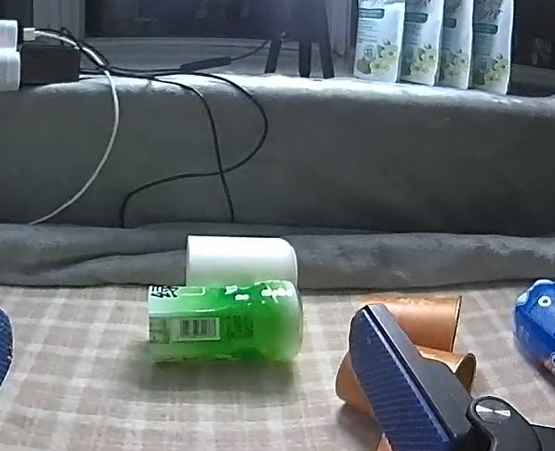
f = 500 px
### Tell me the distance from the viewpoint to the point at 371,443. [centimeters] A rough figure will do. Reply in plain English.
From the viewpoint of this photo, the point at 371,443 is 32 cm away.

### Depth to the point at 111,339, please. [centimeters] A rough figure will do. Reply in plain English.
From where the picture was taken, the point at 111,339 is about 40 cm away.

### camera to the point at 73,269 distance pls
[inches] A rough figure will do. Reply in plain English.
The camera is separated from the point at 73,269 by 18 in.

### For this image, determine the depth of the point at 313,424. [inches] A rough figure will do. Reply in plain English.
Measured from the camera, the point at 313,424 is 13 in away.

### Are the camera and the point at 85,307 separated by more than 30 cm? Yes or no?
yes

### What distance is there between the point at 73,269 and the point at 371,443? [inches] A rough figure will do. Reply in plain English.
From the point at 73,269 to the point at 371,443 it is 13 in.

